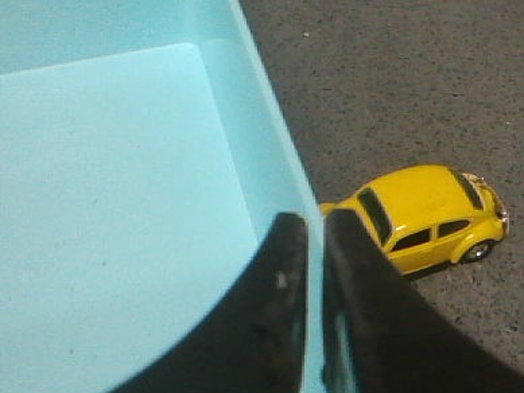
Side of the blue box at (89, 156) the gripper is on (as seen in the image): right
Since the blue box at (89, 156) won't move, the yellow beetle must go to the left in the image to meet it.
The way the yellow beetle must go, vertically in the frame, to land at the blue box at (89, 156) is up.
